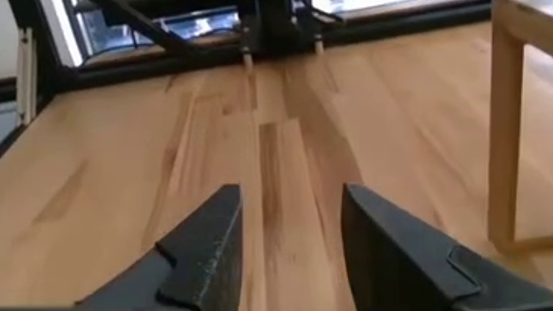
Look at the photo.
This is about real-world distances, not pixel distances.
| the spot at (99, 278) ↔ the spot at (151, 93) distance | 376 millimetres. |
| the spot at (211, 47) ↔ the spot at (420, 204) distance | 465 millimetres. |
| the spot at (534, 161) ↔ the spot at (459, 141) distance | 65 millimetres. |
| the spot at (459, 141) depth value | 464 millimetres. |
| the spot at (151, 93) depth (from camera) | 695 millimetres. |
